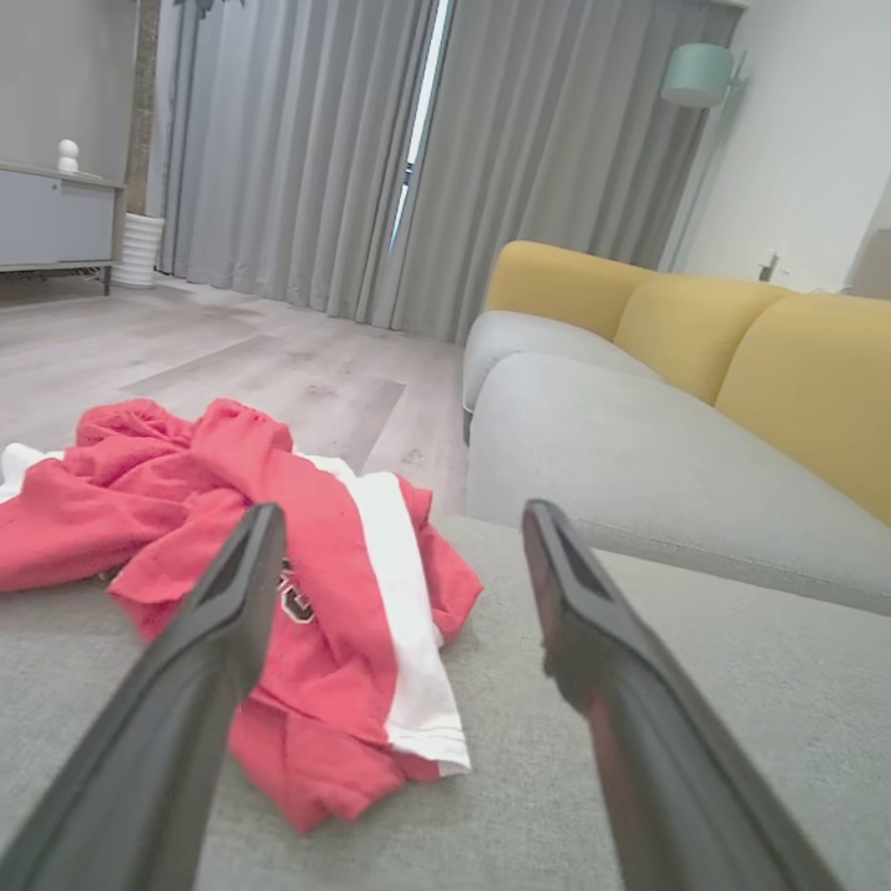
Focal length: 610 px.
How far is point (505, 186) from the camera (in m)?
3.367
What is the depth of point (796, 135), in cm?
214.7
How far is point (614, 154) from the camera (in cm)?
325.6
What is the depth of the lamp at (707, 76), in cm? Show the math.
Actual size: about 28.5 cm
Endpoints: (666, 71), (731, 80)
Apparent size = sqrt((731 - 666)^2 + (80 - 71)^2) = 66 px
Distance from the camera = focal length * actual size / apparent size = 610 * 28.5 / 66 = 263.4 cm
